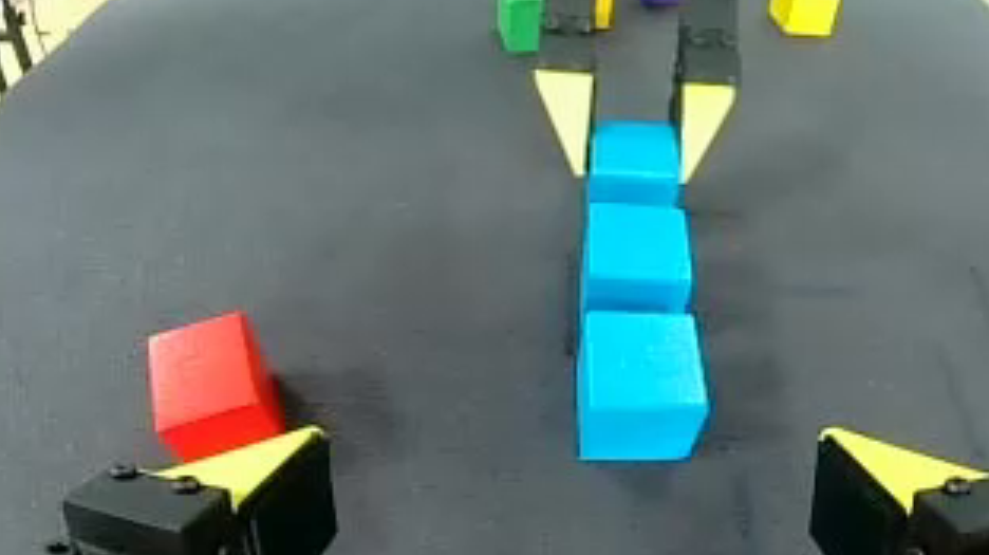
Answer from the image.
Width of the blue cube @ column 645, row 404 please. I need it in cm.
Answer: 3.1
